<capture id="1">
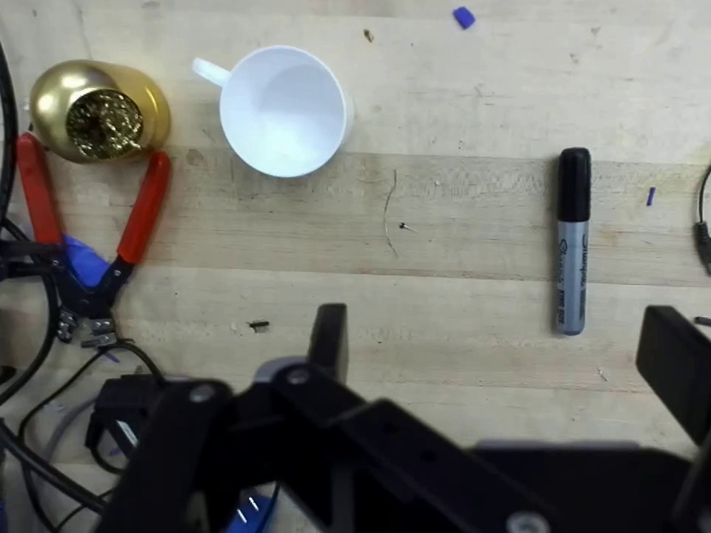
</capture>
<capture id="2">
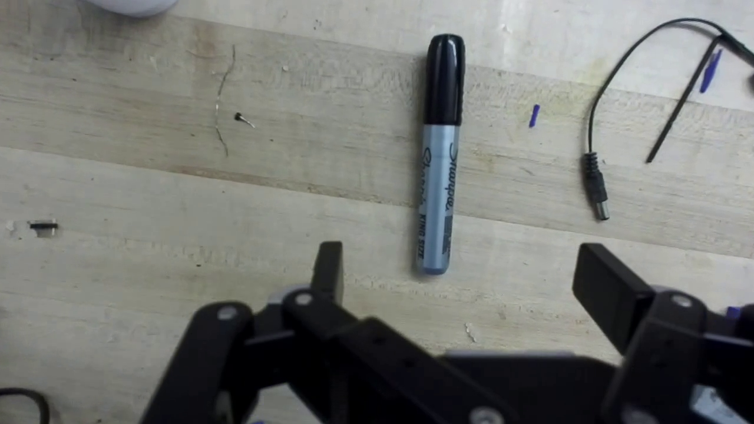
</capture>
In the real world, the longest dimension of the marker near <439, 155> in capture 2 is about 14 cm.
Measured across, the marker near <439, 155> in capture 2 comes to 2 cm.
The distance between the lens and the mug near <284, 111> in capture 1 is 32 cm.
